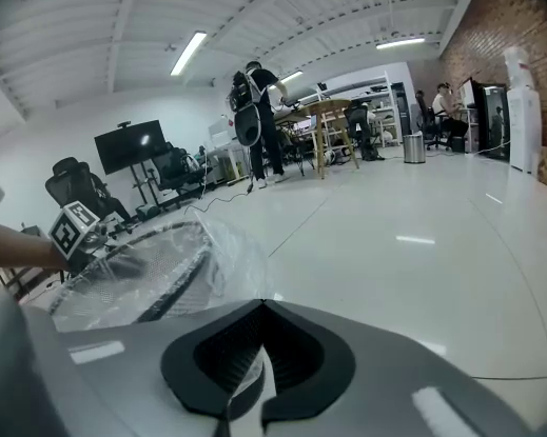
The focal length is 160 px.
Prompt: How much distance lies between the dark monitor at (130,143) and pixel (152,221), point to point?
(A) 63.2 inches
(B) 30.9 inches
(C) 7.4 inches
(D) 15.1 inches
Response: A

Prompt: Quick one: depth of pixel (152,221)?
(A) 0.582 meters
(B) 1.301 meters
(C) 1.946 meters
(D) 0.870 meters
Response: C

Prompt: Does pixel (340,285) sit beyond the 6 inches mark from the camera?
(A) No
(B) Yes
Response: B

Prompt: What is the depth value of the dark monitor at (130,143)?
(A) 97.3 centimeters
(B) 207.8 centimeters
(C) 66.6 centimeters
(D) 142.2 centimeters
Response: B

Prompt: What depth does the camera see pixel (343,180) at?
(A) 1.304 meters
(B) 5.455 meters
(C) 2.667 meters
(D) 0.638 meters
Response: A

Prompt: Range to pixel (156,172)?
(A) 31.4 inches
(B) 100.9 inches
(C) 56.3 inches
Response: B

